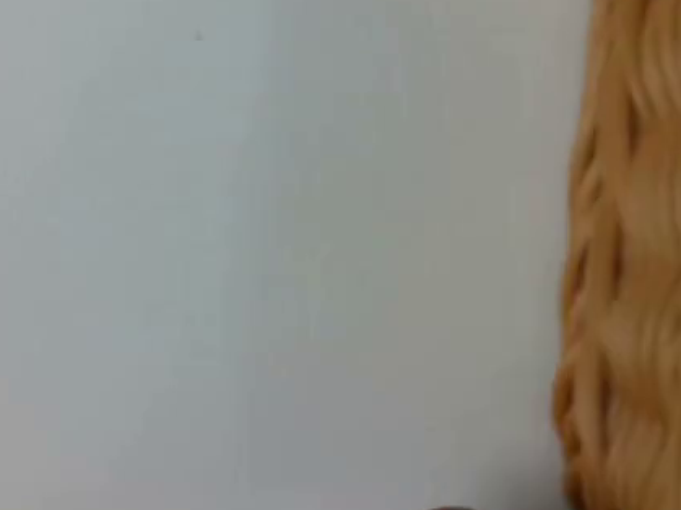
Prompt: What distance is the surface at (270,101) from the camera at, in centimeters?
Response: around 15.1 cm

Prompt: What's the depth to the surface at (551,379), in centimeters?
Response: around 16.0 cm

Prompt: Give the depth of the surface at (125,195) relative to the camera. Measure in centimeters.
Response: around 14.3 cm

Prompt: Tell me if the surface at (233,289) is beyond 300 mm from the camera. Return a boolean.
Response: false

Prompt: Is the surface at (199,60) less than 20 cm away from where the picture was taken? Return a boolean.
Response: true

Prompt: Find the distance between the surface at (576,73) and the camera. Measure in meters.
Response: around 0.164 m

